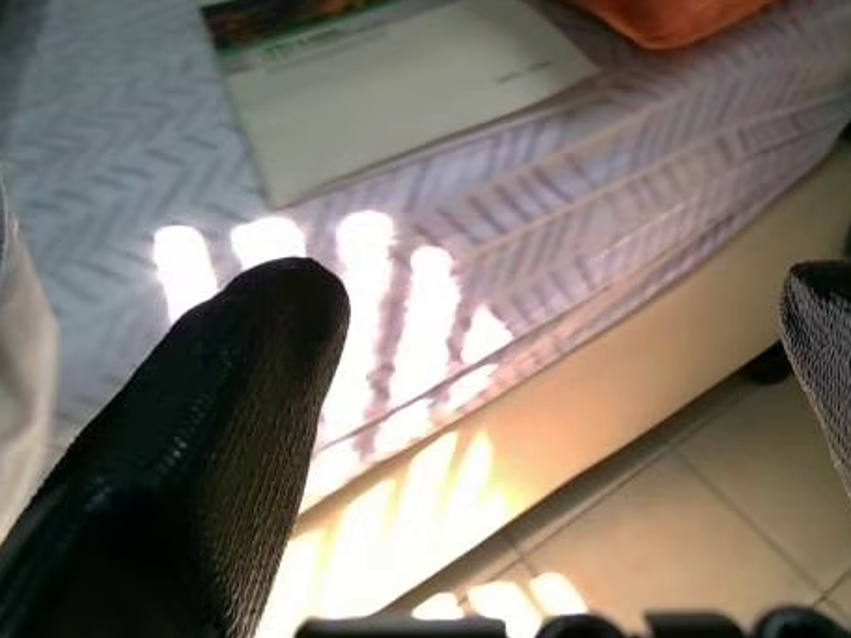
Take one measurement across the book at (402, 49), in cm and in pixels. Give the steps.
Real size ≈ 20.3 cm
Endpoints: (236, 108), (526, 5)
Apparent size = √((526 - 236)² + (108 - 5)²) = 308 px
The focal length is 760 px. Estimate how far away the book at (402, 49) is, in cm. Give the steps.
Depth = focal length · real size / apparent size = 760 · 20.3 / 308 = 50.1 cm
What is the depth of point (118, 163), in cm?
42.9
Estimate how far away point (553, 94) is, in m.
0.444
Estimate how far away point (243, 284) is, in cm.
8.6
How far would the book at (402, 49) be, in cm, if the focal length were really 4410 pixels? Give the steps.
Depth = focal length · real size / apparent size = 4410 · 20.3 / 308 = 290.7 cm
